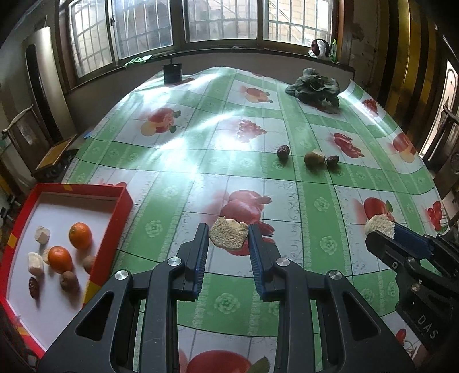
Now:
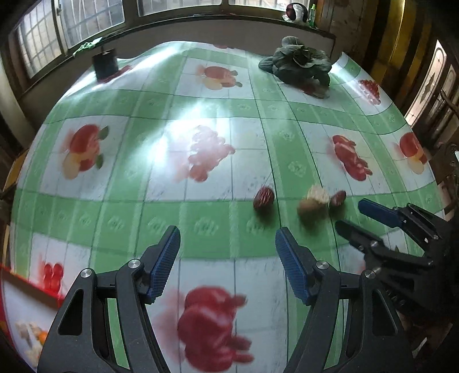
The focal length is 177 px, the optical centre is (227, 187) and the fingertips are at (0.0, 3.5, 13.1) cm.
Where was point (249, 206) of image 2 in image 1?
[274, 155]
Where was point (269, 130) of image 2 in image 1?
[289, 125]
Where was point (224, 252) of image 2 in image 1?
[257, 175]
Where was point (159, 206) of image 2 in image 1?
[217, 151]
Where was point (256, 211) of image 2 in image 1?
[278, 157]
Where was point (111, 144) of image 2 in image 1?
[182, 121]
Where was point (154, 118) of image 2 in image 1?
[213, 113]
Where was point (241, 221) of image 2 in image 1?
[269, 161]
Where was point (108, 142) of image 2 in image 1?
[180, 120]
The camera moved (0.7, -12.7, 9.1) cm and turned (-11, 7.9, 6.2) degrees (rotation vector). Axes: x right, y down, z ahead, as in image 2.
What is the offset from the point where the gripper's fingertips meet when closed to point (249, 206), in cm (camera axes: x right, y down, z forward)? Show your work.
Same point in image 1: (274, 155)
Lens distortion: small
Corrected for the turn = (274, 155) rotated by (11, -7.9, -6.2) degrees = (245, 116)
Shift in y = 116 − 206 = -90 px
Pixels from centre = 116 − 187 = -71 px
Depth = (focal length × move down − pixels from centre × move ahead) ÷ shift = (177 × (-12.7) − (-71) × 9.1) ÷ (-90) = (-2247.9 − (-646.1)) ÷ (-90) = -1601.8 ÷ (-90) = 17.8 cm
Right of the camera = (x − centre x) × depth ÷ focal length = (249 − 227) × 17.8 ÷ 177 = 2.2 cm
Down from the camera = (y − centre y) × depth ÷ focal length = (206 − 187) × 17.8 ÷ 177 = 1.9 cm
Offset = (right, down, depth) − fingertips = (2.2, 1.9, 17.8) − (0.0, 3.5, 13.1) = (2.2, -1.6, 4.7) cm
If I closed now, would that point be between the fingertips? no
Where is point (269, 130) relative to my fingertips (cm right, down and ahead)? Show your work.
Same point in image 1: (289, 125)
Lens distortion: too large to triangulate
Depth ≈ 23.7 cm
Right of the camera ≈ 6.0 cm
Down from the camera ≈ -8.1 cm
Offset = (right, down, depth) − fingertips = (6.0, -8.1, 23.7) − (0.0, 3.5, 13.1) = (6.0, -11.6, 10.6) cm
If I closed now, would that point be between the fingertips? no
